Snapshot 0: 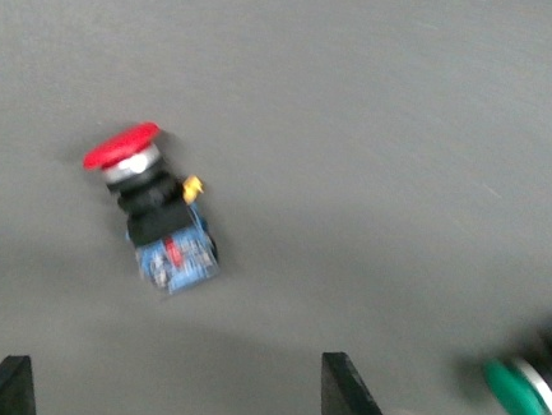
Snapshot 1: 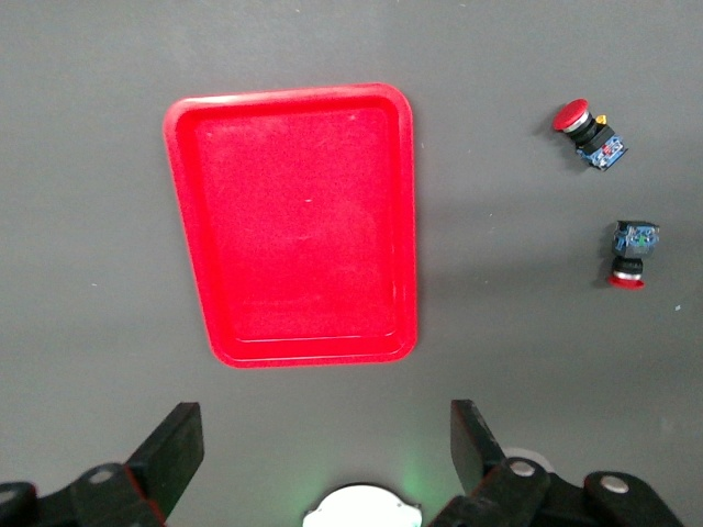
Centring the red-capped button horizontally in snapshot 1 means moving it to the left.
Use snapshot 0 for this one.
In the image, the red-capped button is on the left.
